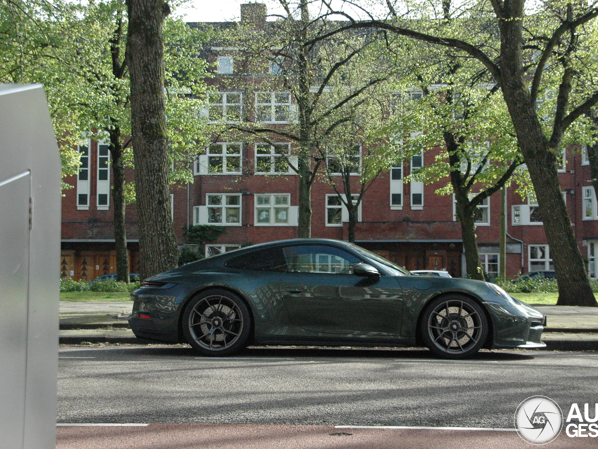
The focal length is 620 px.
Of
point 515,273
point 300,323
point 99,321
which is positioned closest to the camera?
point 300,323

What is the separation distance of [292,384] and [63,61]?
13242 mm

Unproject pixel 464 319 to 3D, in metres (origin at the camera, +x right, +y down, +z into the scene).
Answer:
(1.92, 1.09, 7.19)

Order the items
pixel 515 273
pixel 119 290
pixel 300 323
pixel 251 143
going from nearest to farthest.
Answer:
pixel 300 323 < pixel 119 290 < pixel 251 143 < pixel 515 273

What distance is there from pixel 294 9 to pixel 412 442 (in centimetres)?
1405

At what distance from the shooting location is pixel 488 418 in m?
4.37

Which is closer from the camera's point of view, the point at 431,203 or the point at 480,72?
the point at 480,72

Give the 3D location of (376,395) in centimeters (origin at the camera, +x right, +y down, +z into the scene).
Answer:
(63, 139, 506)

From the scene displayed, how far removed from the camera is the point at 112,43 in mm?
23039

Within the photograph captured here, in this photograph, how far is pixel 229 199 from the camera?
137 ft

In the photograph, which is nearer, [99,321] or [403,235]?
[99,321]

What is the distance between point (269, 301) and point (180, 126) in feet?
66.9

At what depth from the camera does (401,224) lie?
4049cm

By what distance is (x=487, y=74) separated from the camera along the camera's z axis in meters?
22.2

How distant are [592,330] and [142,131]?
26.9 feet

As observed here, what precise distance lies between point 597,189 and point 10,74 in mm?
22036

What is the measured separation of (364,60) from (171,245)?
396 inches

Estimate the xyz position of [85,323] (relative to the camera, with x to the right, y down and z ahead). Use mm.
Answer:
(-3526, 1628, 10246)

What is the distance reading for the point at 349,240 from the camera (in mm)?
34122

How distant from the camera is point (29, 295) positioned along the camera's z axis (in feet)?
5.11

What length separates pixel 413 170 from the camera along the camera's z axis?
95.7ft

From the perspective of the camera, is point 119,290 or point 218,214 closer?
point 119,290

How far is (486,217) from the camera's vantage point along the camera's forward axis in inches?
1615
